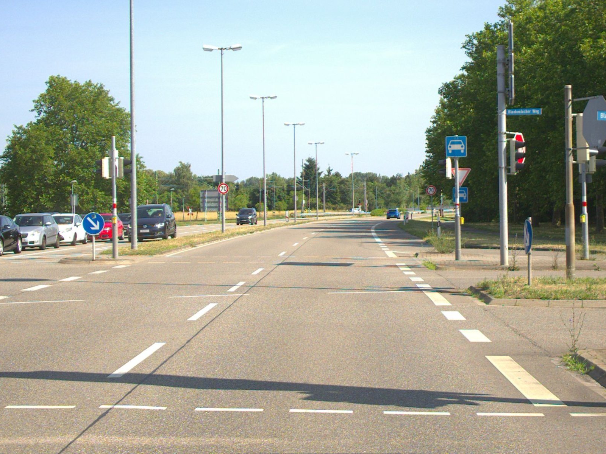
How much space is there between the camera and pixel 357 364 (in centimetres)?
1273

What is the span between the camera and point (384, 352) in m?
13.7

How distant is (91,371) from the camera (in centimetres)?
1194

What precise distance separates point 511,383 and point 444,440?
3014 millimetres

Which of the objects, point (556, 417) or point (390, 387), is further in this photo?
point (390, 387)

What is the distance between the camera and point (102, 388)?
1093 centimetres

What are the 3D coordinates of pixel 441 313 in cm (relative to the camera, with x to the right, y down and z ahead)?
(203, 126, 1909)

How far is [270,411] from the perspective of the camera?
387 inches

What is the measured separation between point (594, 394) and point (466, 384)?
46.7 inches

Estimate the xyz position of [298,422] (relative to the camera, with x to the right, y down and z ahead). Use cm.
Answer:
(-3, 139, 927)

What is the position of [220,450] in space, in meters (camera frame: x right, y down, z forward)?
(-0.52, 1.39, 8.15)

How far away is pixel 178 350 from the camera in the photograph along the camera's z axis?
45.3 ft

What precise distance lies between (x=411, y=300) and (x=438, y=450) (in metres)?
13.1

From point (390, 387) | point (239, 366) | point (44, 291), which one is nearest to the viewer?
point (390, 387)

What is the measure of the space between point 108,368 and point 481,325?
6345 mm

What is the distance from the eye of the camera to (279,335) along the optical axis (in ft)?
51.2

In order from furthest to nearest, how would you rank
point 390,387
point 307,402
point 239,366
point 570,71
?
point 570,71
point 239,366
point 390,387
point 307,402

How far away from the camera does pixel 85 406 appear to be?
9.97 meters

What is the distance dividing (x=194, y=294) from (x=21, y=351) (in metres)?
8.75

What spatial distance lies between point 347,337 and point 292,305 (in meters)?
4.88

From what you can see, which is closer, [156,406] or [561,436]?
[561,436]

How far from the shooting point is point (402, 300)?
21.3 meters
